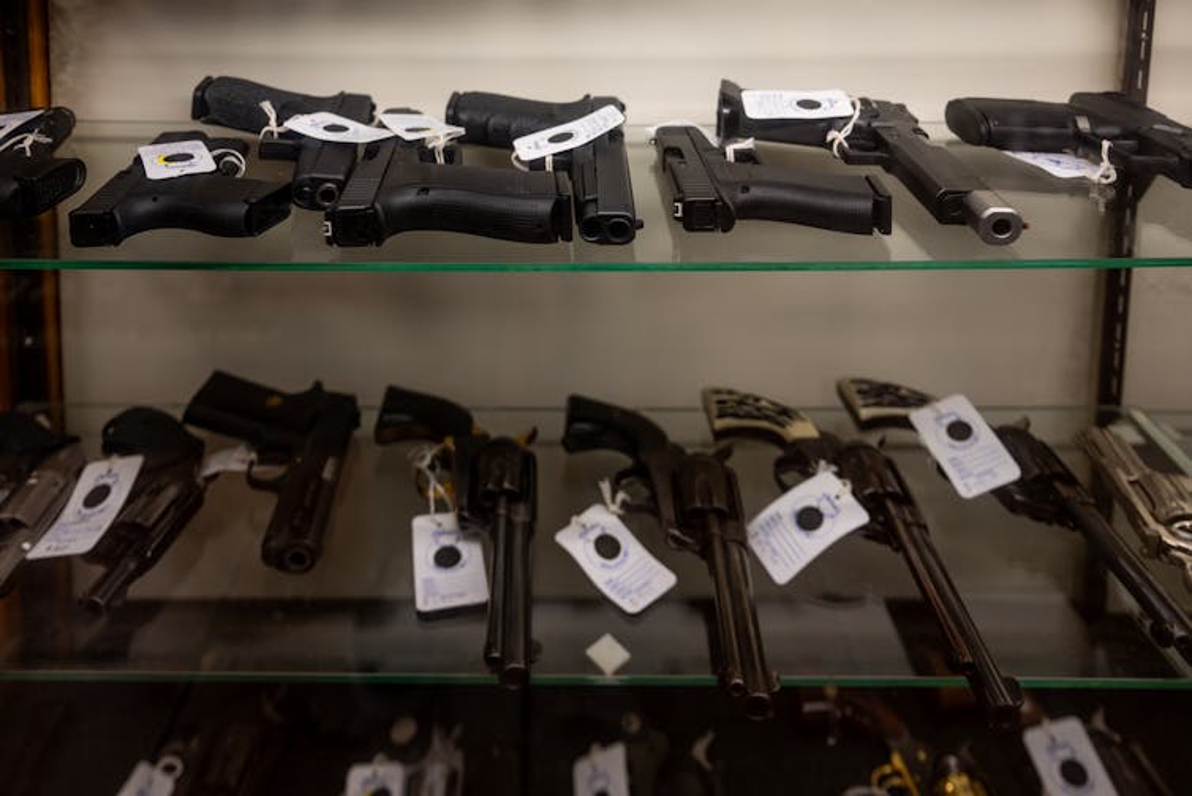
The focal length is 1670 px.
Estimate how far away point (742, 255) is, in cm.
87.4
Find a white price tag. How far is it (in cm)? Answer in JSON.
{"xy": [803, 526], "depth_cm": 98.4}
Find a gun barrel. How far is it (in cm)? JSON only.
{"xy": [955, 621], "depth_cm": 90.8}
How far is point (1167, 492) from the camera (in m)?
0.995
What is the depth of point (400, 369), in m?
1.151
